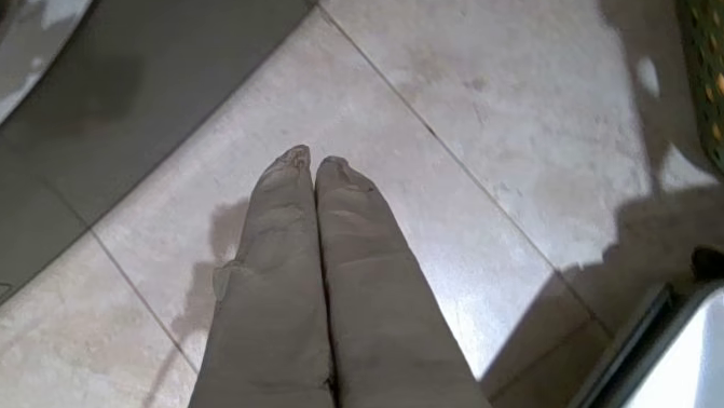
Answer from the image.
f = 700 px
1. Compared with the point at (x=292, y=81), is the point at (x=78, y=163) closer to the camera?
yep
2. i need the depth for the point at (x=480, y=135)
roughly 75.4 cm
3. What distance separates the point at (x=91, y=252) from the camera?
roughly 73.6 cm
